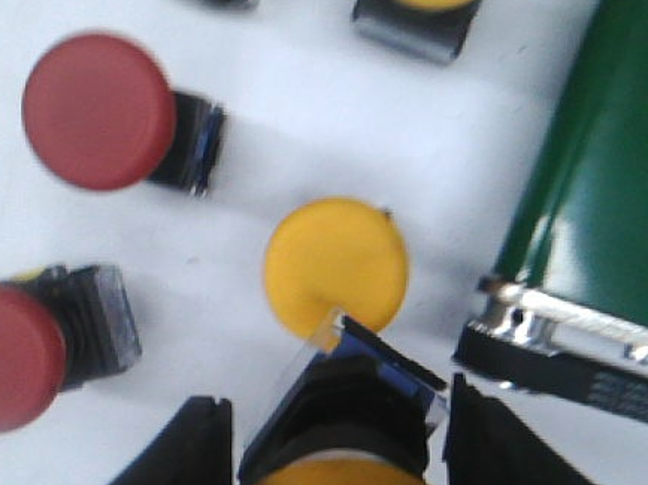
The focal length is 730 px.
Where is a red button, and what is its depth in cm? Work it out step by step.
Position in the image: (96, 102)
Endpoints: (63, 42), (133, 182)
Size in pixels = √((133 - 63)² + (182 - 42)²) = 157 px
Real size ≈ 3.8 cm
Depth = focal length · real size / size in pixels = 730 · 3.8 / 157 = 17.7 cm
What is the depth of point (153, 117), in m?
0.185
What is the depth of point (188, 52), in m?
0.257
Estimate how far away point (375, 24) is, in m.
0.230
